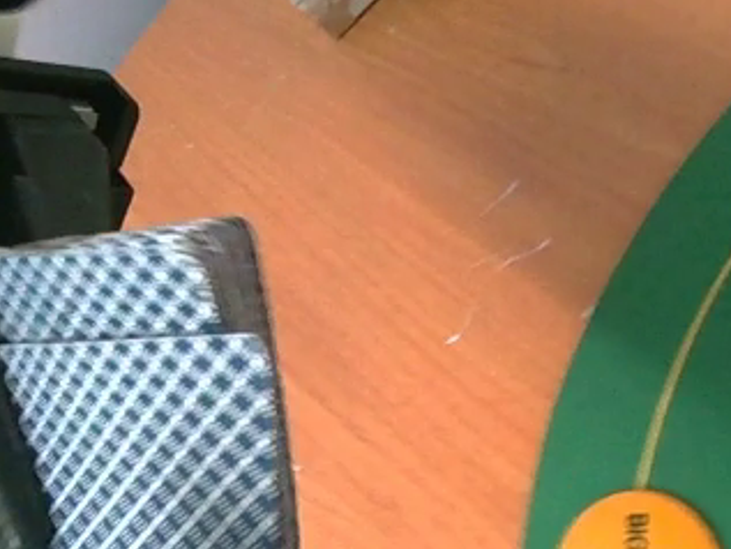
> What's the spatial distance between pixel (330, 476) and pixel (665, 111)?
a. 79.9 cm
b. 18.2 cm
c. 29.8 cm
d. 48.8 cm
b. 18.2 cm
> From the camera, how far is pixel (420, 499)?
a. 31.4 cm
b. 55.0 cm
a. 31.4 cm
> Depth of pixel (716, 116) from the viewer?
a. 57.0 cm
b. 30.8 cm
b. 30.8 cm
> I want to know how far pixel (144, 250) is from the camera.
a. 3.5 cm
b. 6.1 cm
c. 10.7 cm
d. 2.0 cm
c. 10.7 cm
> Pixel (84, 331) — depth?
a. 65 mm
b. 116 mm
b. 116 mm
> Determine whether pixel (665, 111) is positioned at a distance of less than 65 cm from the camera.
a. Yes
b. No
a. Yes
